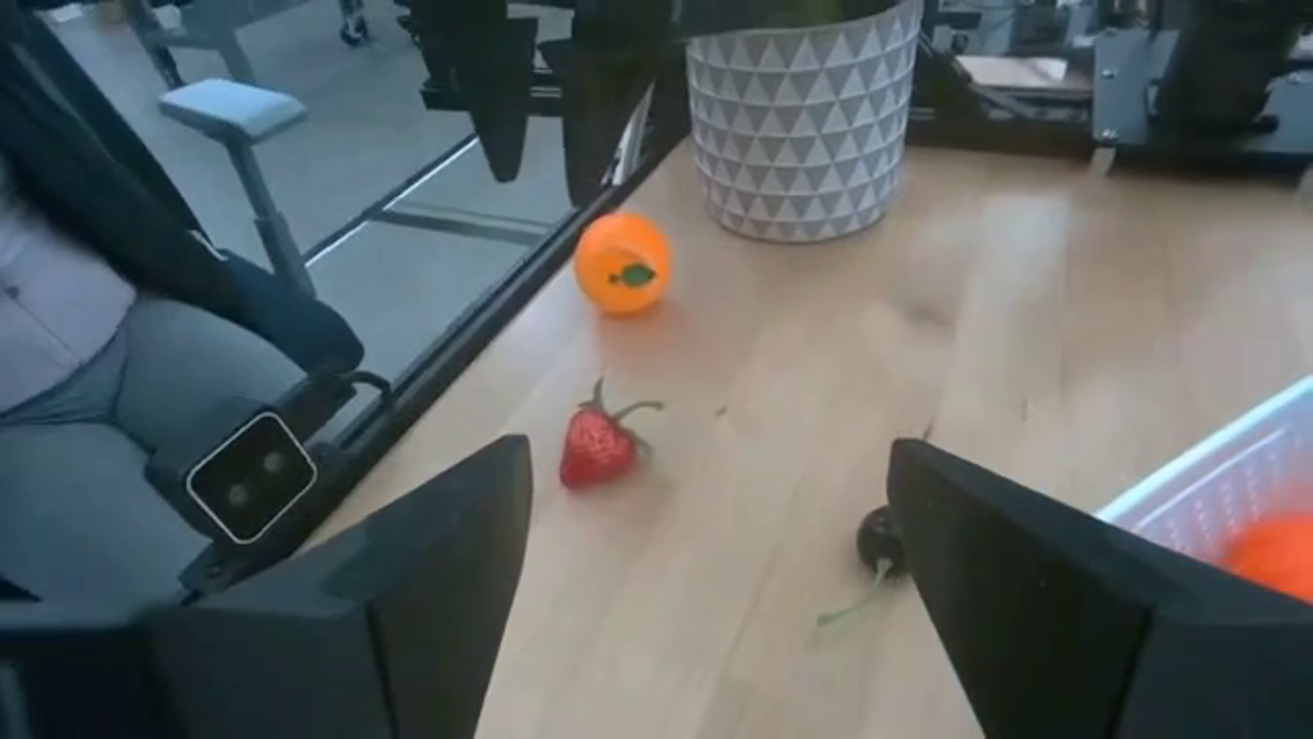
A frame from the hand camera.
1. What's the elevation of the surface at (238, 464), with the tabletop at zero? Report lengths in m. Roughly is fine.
Approximately 0.05 meters
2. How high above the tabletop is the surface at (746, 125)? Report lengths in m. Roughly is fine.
Approximately 0.08 meters
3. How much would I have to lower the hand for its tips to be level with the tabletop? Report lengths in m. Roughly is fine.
Approximately 0.14 meters
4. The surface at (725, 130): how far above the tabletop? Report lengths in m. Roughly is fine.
Approximately 0.07 meters
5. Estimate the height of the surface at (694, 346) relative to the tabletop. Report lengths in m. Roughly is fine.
Approximately 0.00 meters
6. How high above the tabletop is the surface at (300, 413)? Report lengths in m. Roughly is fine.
Approximately 0.04 meters
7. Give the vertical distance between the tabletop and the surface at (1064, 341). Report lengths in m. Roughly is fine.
Approximately 0.00 meters
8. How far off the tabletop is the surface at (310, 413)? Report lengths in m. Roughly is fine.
Approximately 0.04 meters
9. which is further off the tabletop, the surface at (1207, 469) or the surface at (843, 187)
The surface at (1207, 469)
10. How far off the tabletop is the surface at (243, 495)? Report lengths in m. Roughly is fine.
Approximately 0.03 meters
